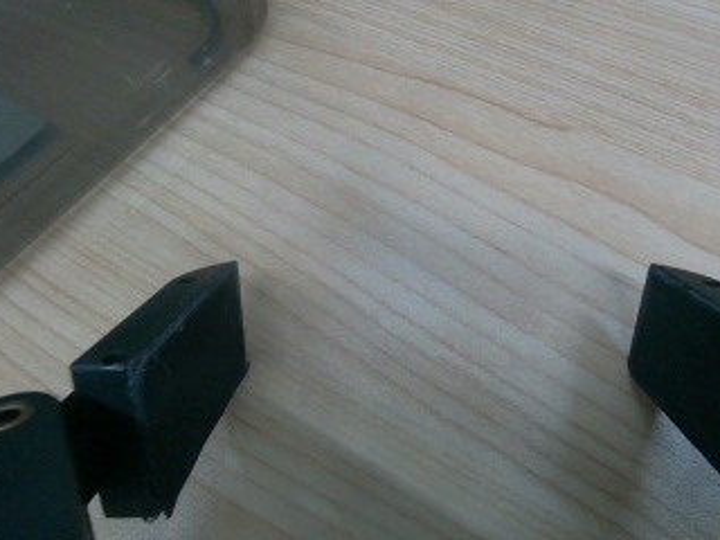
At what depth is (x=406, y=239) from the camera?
11.4cm

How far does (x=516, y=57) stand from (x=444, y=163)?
0.046 metres

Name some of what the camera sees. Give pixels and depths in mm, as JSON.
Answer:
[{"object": "container", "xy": [23, 124], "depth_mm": 138}]

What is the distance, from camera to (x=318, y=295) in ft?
0.358

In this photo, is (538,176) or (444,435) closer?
(444,435)

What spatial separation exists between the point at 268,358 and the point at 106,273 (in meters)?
0.044

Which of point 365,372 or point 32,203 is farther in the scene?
point 32,203

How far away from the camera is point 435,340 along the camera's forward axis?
0.103 metres

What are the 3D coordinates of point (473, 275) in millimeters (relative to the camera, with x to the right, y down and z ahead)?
(26, 1, 109)

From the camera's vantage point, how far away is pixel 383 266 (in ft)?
0.366

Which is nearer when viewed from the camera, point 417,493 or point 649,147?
point 417,493

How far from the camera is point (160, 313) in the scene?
7.2 cm

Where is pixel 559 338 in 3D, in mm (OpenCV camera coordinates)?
(42, 15, 101)

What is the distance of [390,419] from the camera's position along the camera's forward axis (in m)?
0.096

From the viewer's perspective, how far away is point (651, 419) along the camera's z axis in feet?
0.303

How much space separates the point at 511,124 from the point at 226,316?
9.1 centimetres

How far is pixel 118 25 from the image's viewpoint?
15.6 cm

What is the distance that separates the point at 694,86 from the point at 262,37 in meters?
0.127
